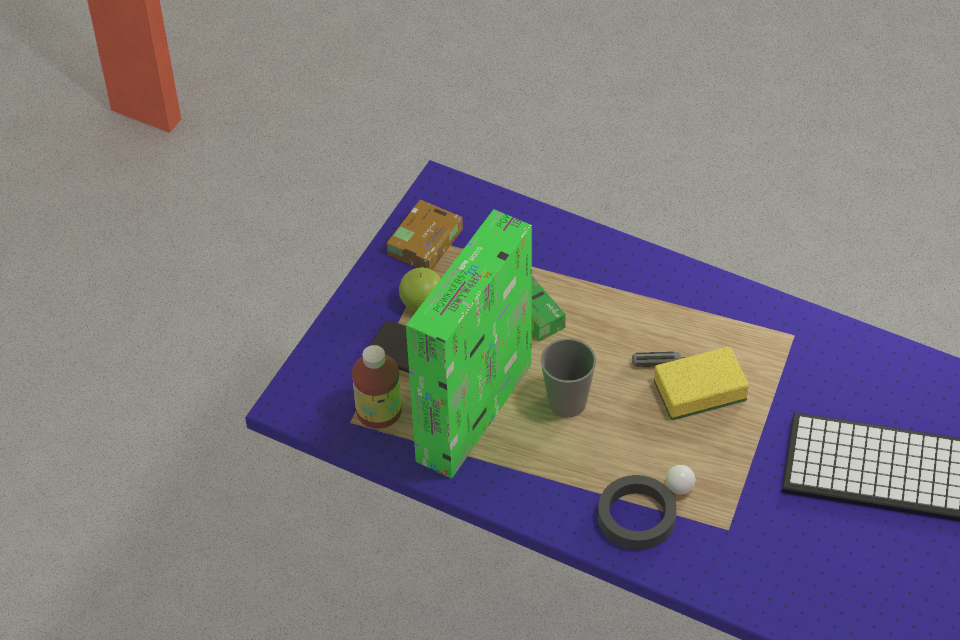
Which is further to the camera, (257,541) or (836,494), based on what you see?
(257,541)

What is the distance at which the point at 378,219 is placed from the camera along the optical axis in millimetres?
4330

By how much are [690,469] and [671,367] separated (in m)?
0.170

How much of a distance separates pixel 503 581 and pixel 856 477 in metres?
1.011

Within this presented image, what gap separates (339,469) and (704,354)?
1.095m

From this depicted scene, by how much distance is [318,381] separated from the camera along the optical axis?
3079 millimetres

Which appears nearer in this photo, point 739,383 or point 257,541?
point 739,383

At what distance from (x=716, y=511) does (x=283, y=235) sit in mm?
1605

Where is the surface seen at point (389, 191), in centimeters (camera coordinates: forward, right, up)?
(437.5, -18.2, 25.8)

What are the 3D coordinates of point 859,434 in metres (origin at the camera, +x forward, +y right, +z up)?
(2.984, 0.519, -0.157)

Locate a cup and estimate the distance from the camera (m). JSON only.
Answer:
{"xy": [568, 375], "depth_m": 3.043}

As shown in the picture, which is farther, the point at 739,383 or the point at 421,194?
the point at 421,194

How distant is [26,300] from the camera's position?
4.218 m

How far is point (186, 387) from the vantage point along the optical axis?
408.0 cm

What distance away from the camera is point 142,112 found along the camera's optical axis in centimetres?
447.5

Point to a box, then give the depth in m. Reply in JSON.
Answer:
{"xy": [471, 342], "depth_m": 2.823}

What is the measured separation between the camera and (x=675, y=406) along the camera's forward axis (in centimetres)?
299.9

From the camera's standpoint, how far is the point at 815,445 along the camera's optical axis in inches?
117.10

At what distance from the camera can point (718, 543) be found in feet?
9.513
